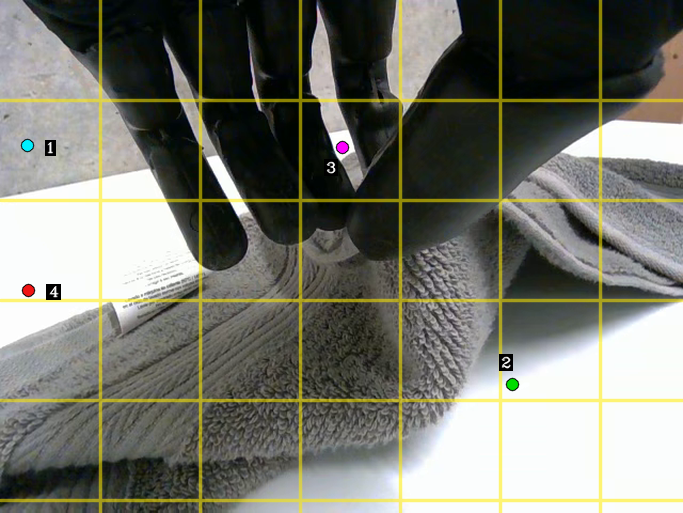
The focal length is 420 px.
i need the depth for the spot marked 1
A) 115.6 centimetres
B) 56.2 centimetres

B)

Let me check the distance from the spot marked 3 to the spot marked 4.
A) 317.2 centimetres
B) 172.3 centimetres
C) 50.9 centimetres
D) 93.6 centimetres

C)

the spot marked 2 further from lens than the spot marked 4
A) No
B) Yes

A)

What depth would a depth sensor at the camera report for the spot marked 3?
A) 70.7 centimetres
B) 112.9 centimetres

A)

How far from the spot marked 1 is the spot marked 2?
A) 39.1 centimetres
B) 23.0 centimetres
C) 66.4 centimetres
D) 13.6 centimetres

C)

